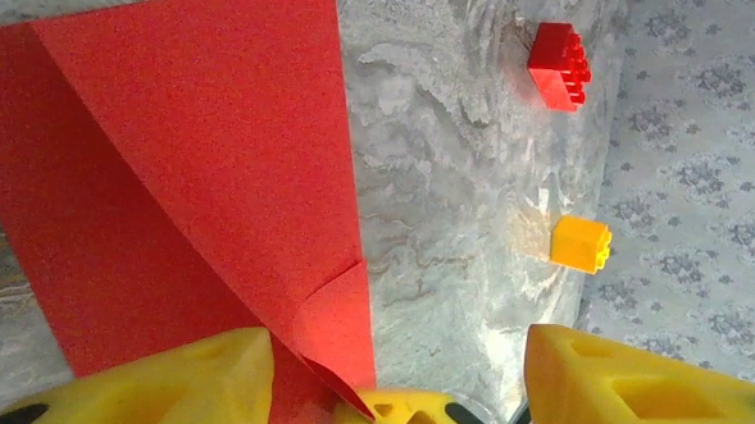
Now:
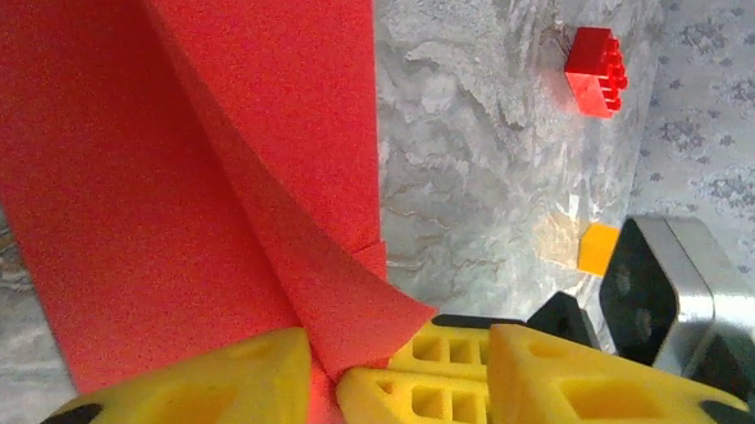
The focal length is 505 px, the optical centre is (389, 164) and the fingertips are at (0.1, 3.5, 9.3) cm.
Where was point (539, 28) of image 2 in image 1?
[498, 25]
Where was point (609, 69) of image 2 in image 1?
[571, 64]
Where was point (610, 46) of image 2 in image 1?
[572, 41]
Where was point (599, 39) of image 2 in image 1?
[560, 34]
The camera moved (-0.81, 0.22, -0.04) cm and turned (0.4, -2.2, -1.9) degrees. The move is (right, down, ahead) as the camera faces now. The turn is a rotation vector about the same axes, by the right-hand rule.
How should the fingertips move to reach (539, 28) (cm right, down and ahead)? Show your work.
Match in image 1: (498, 25)
Lens distortion: small
Without the rotation = (498, 25) rotated by (-0.4, 2.2, 1.9) degrees = (523, 32)
Parallax in x = 523 - 539 = -16 px
Pixels from centre = 523 - 389 = 134 px
Depth = (focal length × move right - pixels from centre × move ahead) / parallax = (505 × (-0.81) - 134 × (-0.04)) / (-16) = (-409.05 - (-5.36)) / (-16) = -403.69 / (-16) = 25.2 cm
Right of the camera = (x - centre x) × depth / focal length = (539 - 389) × 25.2 / 505 = 7.5 cm
Down from the camera = (y - centre y) × depth / focal length = (28 - 164) × 25.2 / 505 = -6.8 cm
Offset = (right, down, depth) - fingertips = (7.5, -6.8, 25.2) - (0.1, 3.5, 9.3) = (7.4, -10.3, 15.9) cm
Between the fingers? no
